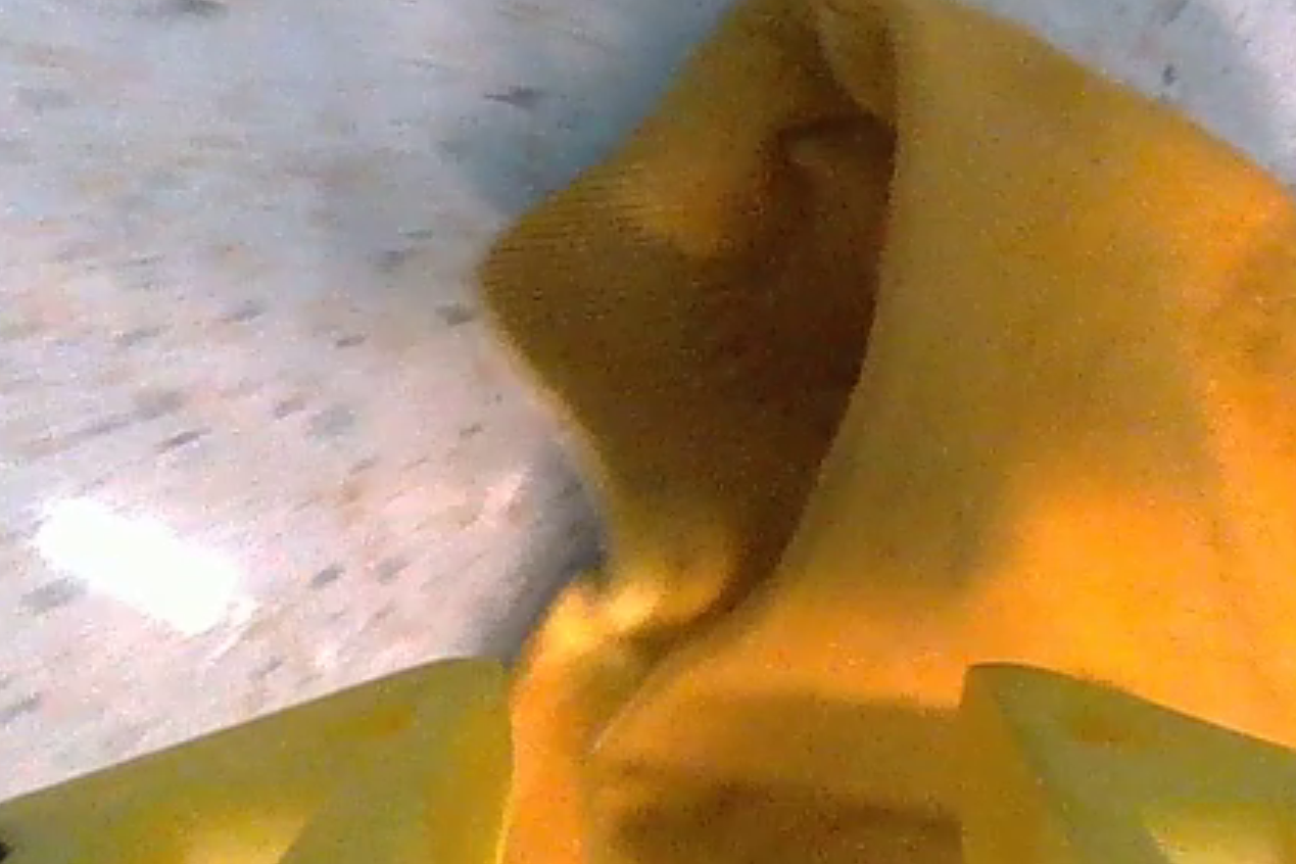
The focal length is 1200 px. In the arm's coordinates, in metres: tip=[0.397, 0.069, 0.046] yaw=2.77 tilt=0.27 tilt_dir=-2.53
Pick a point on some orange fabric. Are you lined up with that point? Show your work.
Orange fabric: at (1116, 381)
Where the gripper would land: (707, 621)
Error right in the image ≈ 0.038 m
Error up in the image ≈ 0.021 m
Image right, in the arm's axes = (cos(yaw), sin(yaw)) = (cos(2.77), sin(2.77)) = (-0.932, 0.363)
Image up, in the arm's axes = (-sin(yaw), cos(yaw)) = (-0.363, -0.932)
Move = error right × image right + error up × image up = 0.038 × (-0.932, 0.363) + 0.021 × (-0.363, -0.932) = (-0.043, -0.006) m
Goal = tip + move = (0.397, 0.069) + (-0.043, -0.006) = (0.354, 0.063) m
Distance to move = √((-0.043)² + (-0.006)²) = 0.043 m
Lined up (within 0.02 m)? 0.043 ≥ 0.02, so no
